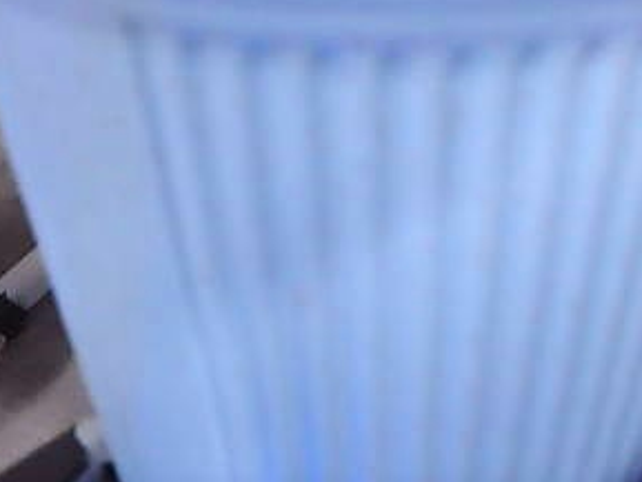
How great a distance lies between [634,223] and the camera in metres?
0.069

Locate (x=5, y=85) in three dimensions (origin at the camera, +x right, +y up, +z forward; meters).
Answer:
(-0.022, 0.011, 0.073)

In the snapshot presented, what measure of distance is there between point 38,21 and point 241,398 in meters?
0.032

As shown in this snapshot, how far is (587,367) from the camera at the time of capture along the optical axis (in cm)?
7.8

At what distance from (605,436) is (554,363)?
0.014 m

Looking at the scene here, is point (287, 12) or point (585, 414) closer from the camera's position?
point (287, 12)

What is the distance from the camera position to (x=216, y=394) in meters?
0.079

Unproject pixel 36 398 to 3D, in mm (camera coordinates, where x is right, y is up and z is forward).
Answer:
(-116, -65, 423)

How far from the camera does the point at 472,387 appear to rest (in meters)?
0.076

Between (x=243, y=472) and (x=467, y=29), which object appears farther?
(x=243, y=472)

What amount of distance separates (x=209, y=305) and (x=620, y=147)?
0.031 m

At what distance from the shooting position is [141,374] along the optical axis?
82 millimetres

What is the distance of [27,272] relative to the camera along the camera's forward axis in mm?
443

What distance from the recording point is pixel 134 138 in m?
0.066

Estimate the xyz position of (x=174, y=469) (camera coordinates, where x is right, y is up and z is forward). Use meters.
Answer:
(-0.013, -0.020, 0.089)

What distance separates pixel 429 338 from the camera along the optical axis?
72 millimetres

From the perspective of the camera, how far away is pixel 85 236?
2.97 inches

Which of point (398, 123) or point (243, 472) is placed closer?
point (398, 123)

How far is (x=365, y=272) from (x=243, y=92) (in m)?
0.016
